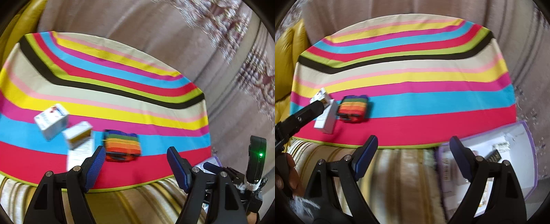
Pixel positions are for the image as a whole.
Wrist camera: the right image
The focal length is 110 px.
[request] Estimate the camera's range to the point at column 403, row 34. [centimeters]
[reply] About 45.6 cm.
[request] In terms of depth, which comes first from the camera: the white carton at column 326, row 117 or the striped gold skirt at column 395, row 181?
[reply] The striped gold skirt.
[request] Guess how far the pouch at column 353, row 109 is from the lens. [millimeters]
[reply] About 195 mm.
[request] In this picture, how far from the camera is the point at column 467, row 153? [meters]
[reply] About 0.076 m.
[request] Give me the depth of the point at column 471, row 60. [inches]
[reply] About 13.4 in.
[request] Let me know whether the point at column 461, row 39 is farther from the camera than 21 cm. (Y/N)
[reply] Y.
